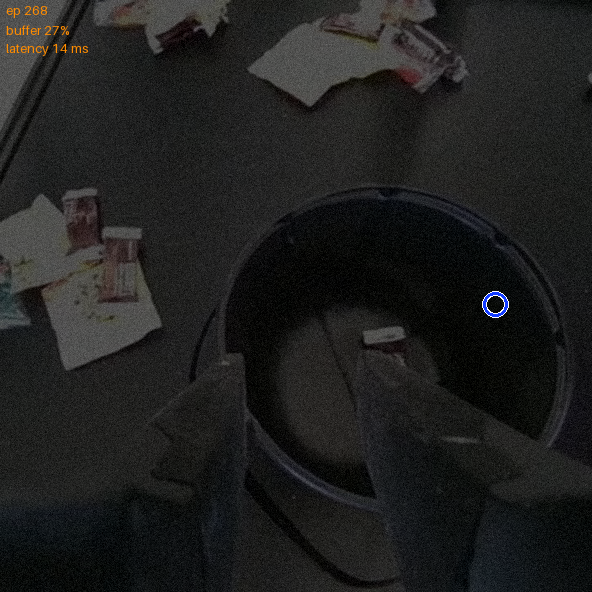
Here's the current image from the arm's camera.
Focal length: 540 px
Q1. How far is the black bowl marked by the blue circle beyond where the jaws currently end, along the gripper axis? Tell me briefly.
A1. 0.205m.

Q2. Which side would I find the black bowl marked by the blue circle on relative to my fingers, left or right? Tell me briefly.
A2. Going by the photo, right.

